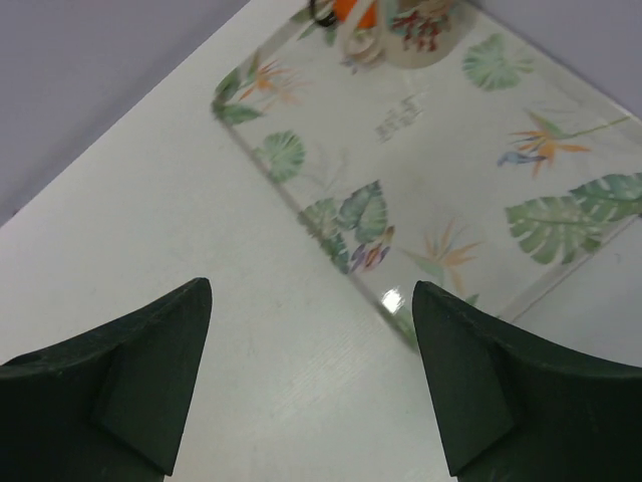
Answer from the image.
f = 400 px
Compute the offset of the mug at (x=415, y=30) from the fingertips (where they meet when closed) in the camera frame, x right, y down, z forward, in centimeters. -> [10.4, -23.6, 25.9]
